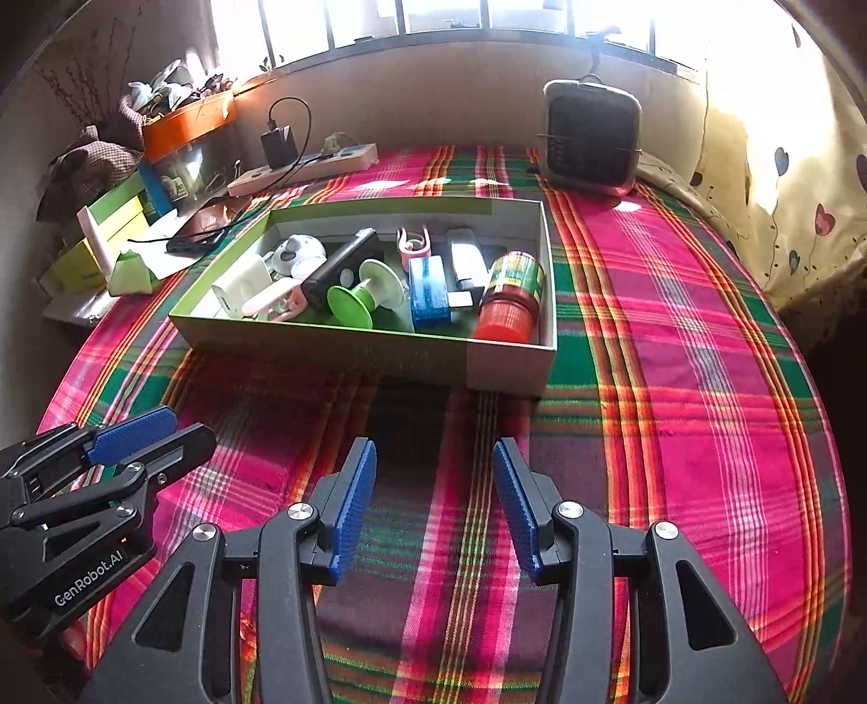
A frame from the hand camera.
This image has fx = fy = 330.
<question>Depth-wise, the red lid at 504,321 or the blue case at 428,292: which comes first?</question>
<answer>the red lid</answer>
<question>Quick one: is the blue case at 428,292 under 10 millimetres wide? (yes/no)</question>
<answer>no</answer>
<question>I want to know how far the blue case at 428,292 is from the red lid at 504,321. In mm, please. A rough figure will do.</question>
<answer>54 millimetres</answer>
